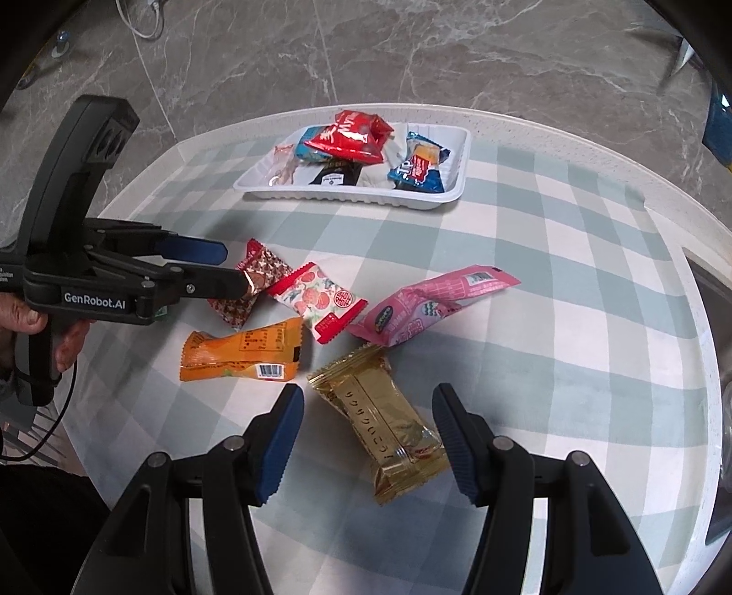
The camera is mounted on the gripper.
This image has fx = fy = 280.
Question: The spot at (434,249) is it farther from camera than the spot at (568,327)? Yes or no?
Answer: yes

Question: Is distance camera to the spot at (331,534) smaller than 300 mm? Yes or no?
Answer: yes

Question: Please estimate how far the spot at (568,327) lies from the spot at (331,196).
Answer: 257 mm

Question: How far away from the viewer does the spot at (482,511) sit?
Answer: 119 mm

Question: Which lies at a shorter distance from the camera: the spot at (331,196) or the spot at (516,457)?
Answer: the spot at (516,457)

